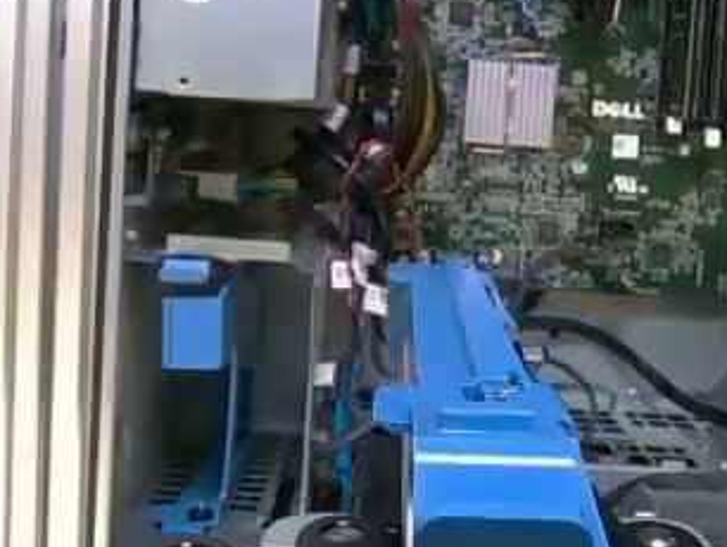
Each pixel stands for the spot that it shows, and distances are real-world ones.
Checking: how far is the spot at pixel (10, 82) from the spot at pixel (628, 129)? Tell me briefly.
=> Estimated: 32.7 cm.
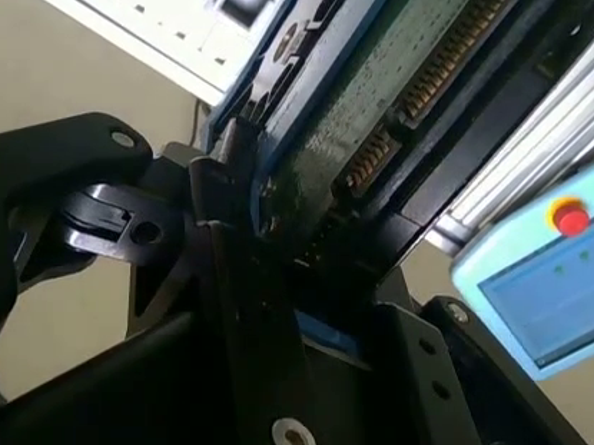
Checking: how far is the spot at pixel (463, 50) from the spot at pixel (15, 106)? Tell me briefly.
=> Estimated: 147.3 cm.
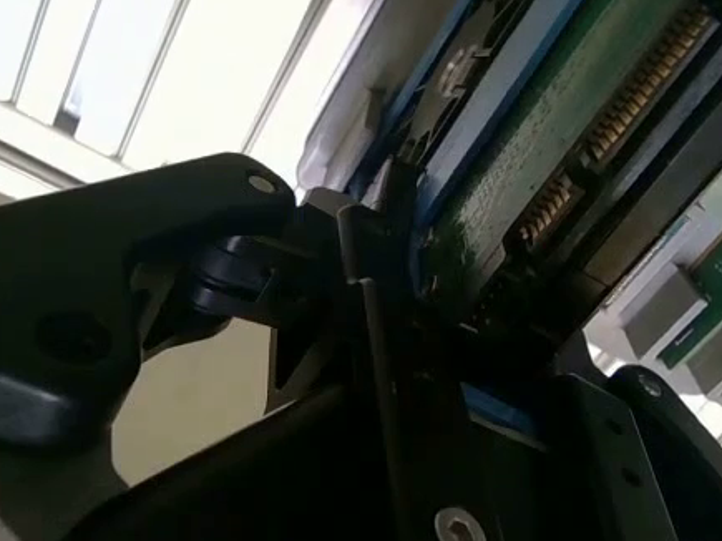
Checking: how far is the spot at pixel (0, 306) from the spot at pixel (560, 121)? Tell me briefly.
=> Estimated: 8.2 cm.
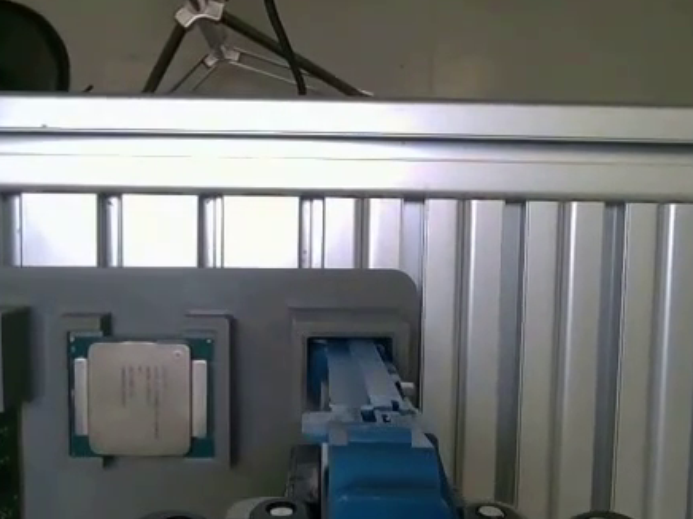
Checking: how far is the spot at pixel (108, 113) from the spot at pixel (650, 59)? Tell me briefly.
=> Estimated: 109.6 cm.
